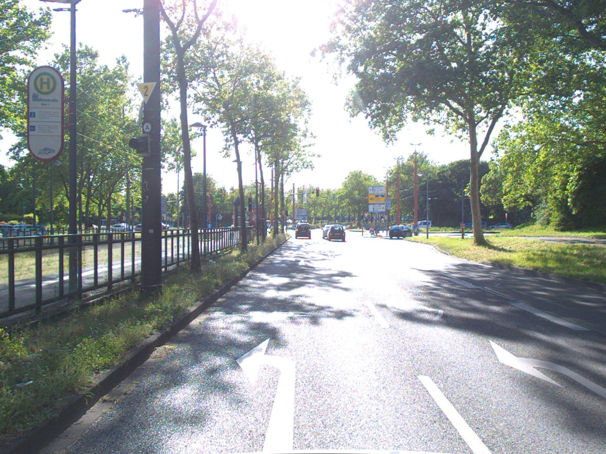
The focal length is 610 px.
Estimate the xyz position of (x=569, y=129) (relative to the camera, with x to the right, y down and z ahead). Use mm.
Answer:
(15606, -5408, 35328)

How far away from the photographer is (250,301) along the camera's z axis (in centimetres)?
1230

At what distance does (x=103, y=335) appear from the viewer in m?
7.16

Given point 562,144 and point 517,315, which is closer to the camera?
point 517,315

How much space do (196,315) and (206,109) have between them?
55.2 ft

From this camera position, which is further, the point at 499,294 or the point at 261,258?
the point at 261,258

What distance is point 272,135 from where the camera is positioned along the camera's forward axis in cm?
3697

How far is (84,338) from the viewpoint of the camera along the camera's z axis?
698cm

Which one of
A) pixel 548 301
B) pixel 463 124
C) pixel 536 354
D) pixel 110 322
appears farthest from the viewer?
pixel 463 124

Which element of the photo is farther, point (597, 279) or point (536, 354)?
point (597, 279)

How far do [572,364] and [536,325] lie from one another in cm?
275

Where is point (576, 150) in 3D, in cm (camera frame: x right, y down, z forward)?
(1836, -493, 4056)

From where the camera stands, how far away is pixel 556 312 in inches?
429

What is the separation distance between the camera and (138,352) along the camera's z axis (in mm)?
6514

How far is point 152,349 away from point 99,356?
1.00m

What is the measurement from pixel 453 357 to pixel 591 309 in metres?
5.41

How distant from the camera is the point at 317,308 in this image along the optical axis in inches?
448

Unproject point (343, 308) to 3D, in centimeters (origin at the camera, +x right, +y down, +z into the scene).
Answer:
(75, 145, 1139)

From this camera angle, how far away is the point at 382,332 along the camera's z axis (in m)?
8.83

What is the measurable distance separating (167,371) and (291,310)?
186 inches

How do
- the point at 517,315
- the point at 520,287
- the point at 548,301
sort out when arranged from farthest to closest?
the point at 520,287 > the point at 548,301 > the point at 517,315

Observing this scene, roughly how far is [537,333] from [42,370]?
22.0ft

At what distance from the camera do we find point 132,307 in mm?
9792
